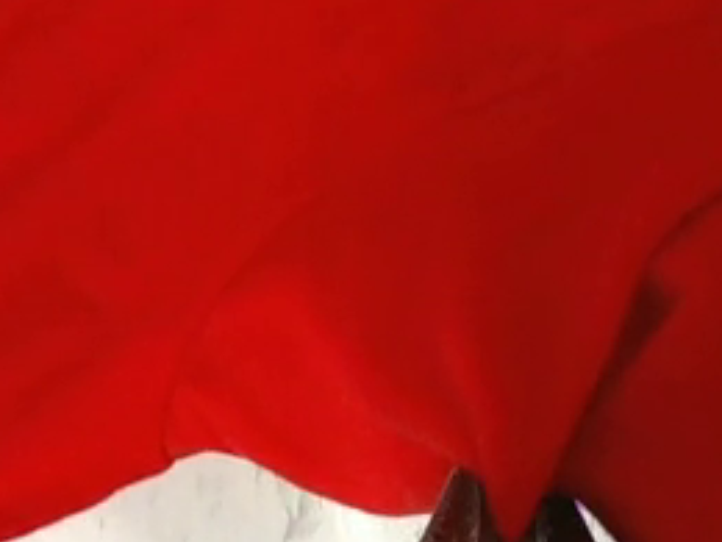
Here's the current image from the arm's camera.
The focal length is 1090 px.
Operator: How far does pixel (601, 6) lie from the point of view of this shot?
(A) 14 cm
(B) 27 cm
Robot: B
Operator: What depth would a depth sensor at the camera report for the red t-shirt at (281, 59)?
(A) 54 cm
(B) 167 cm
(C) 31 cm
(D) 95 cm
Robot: C
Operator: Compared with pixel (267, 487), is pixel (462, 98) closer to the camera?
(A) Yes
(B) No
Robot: A
